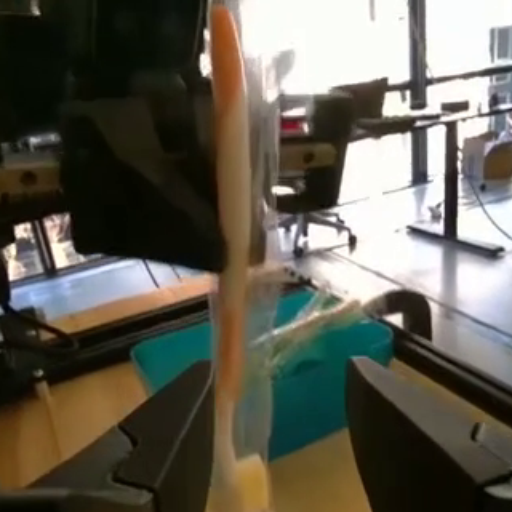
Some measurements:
From where the fingers are now, what move reaches the teal bin at (309, 410)? Give all three directions.
right: 4.0 centimetres; down: 16.1 centimetres; forward: 22.6 centimetres

